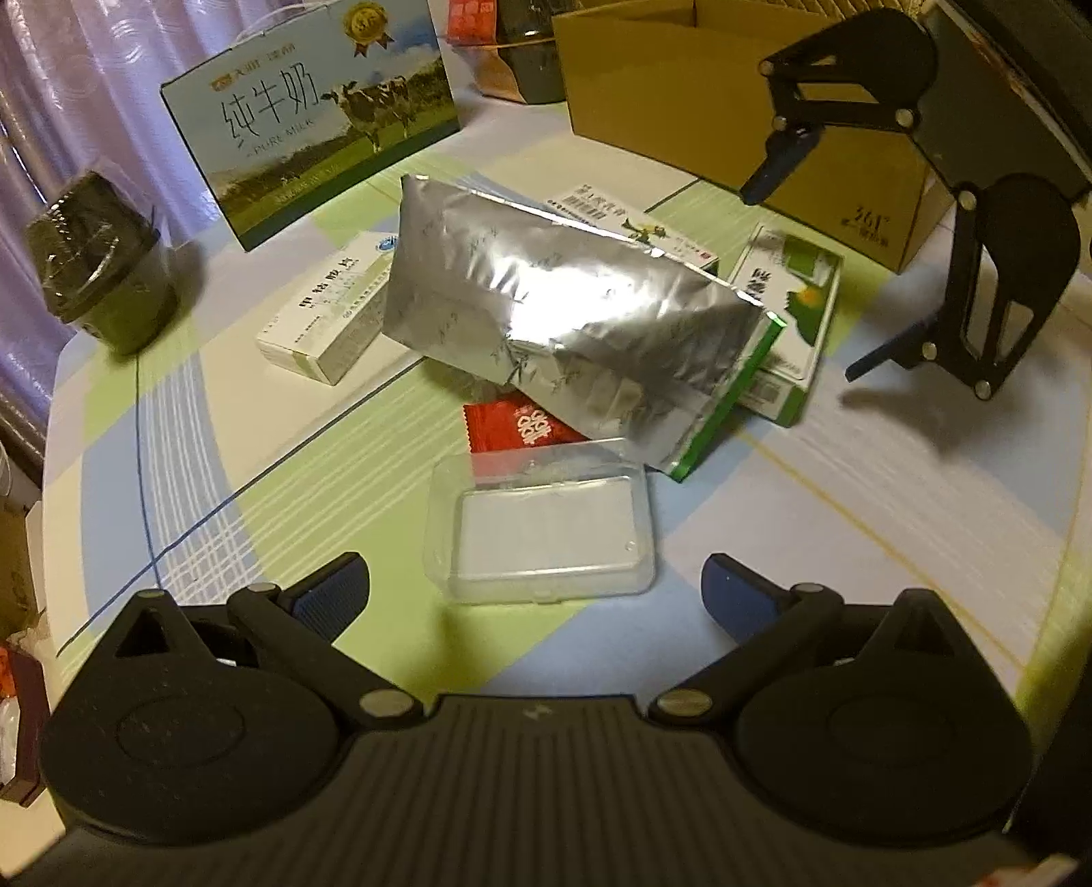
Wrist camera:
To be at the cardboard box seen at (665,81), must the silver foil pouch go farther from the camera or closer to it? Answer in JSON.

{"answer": "farther"}

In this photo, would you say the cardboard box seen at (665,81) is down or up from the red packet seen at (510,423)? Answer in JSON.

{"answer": "up"}

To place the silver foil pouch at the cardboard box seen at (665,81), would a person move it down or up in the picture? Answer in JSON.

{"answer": "up"}

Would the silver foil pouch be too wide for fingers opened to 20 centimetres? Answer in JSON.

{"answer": false}

